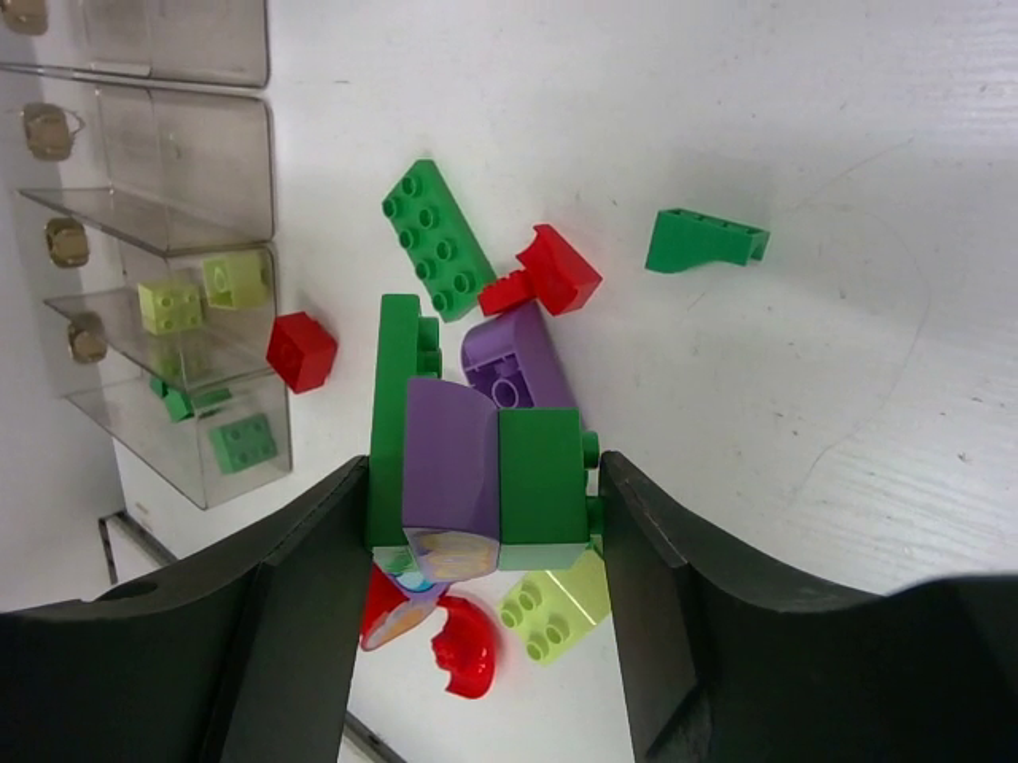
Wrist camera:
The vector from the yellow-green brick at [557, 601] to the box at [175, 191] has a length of 262 mm.
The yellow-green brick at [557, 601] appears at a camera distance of 240 mm.
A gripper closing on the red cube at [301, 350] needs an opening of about 40 mm.
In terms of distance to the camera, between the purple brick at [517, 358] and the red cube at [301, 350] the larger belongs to the red cube.
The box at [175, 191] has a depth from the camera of 305 mm.
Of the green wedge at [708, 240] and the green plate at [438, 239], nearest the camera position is the green wedge.
